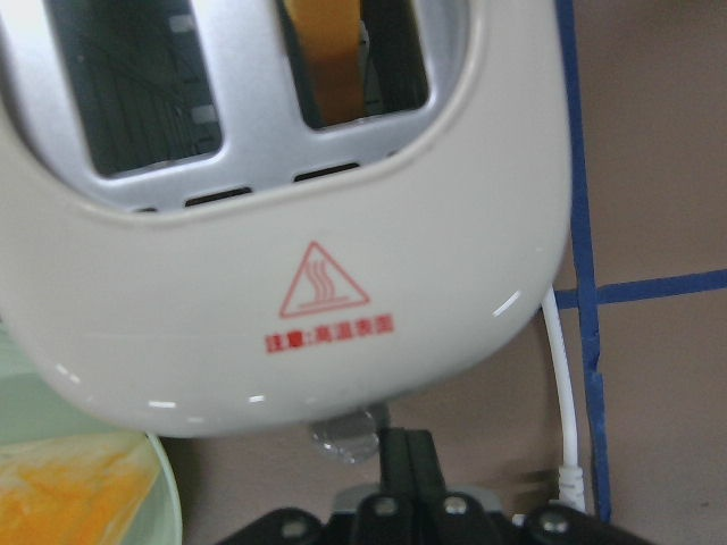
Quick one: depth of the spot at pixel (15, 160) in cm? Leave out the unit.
9.8
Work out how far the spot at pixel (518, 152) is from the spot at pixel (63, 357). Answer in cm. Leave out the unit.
9.8
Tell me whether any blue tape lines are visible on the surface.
Yes, there are.
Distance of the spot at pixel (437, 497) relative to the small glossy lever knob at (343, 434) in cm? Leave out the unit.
3.9
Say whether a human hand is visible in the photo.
No, there is no human hand in view.
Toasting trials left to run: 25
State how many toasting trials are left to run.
There are 25 toasting trials left to run.
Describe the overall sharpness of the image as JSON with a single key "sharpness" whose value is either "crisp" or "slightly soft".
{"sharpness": "slightly soft"}
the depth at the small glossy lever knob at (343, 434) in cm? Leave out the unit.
14.9
